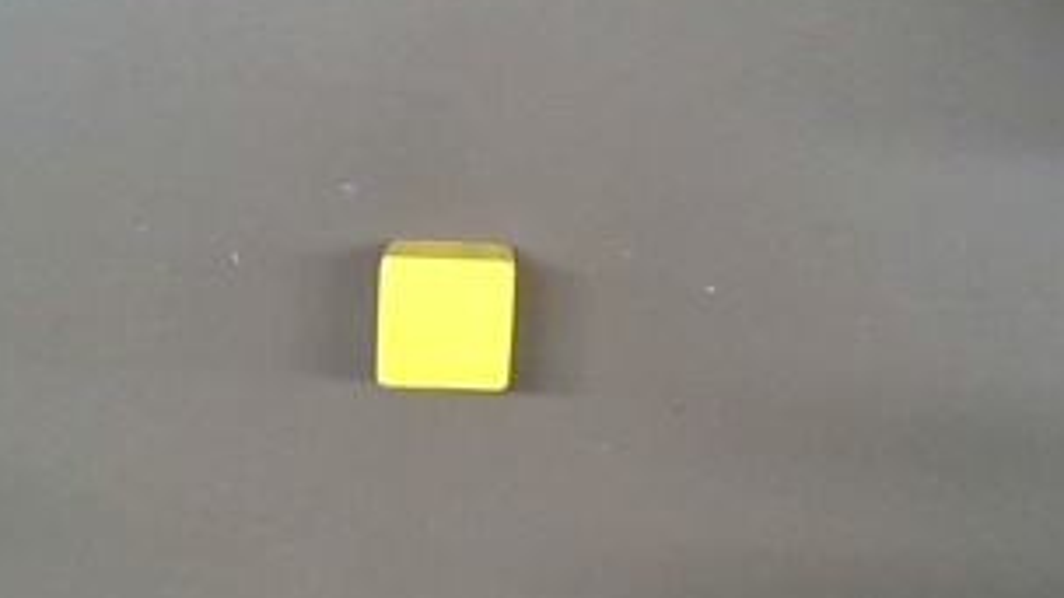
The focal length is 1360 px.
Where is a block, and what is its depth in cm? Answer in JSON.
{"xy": [446, 319], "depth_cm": 49.7}
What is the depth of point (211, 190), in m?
0.546
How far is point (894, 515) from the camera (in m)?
0.563
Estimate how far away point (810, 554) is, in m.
0.567
